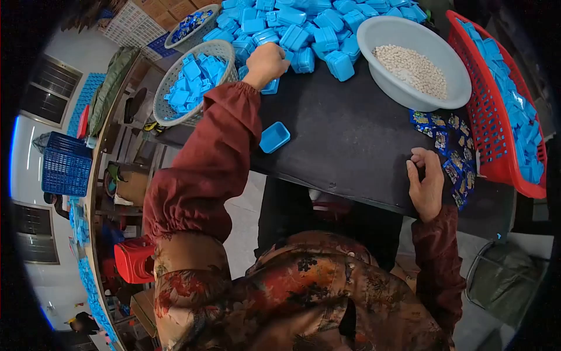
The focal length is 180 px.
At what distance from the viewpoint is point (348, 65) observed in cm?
28.3

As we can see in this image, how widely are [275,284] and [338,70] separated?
1.202 feet

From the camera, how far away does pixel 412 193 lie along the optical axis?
23.9 centimetres

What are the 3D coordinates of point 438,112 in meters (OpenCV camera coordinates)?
(0.325, -0.145, 0.260)

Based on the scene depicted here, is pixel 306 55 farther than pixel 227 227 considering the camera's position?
Yes

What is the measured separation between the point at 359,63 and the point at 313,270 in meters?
0.42

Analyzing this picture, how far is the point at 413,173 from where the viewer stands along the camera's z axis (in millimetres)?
241

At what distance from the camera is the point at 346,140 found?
0.31 metres

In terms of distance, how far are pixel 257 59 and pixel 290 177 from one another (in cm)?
22.2

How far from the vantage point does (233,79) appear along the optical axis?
0.31 meters

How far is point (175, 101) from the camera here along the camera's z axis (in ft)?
1.08

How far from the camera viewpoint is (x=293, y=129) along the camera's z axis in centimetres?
34.0

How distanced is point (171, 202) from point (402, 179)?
1.167 ft

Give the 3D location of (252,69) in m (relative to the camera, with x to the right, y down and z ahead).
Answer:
(-0.057, -0.184, 0.254)

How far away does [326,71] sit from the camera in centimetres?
33.3

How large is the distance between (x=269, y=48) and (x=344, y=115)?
186 mm

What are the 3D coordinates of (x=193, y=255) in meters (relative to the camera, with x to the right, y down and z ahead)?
(-0.100, 0.080, 0.160)

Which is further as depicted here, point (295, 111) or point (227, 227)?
point (295, 111)

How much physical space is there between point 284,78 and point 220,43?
0.17m

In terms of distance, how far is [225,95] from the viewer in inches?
8.67
